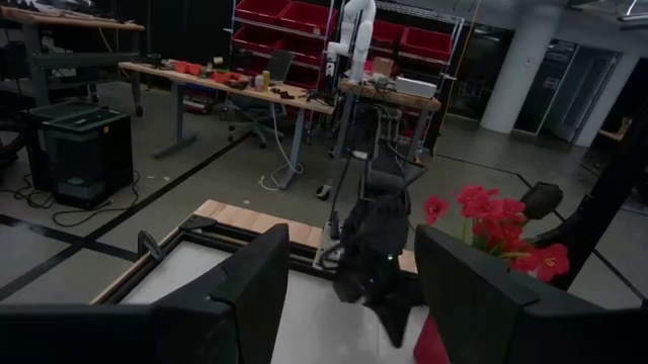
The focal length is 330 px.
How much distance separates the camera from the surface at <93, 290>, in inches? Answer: 61.9 in
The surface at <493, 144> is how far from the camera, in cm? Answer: 560.3 cm
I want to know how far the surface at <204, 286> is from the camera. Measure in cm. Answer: 6.4 cm
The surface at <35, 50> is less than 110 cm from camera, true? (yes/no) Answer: no
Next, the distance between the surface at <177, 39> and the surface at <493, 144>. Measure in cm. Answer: 505.1 cm
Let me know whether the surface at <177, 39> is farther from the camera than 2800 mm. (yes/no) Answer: yes
